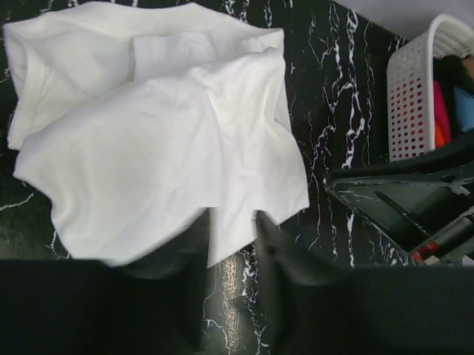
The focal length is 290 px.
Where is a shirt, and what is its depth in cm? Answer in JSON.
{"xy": [170, 148], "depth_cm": 23.2}
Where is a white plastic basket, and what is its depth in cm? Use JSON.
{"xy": [411, 96], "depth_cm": 45.0}
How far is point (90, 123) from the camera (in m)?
0.20
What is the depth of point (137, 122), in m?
0.22
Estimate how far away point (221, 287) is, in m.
0.32
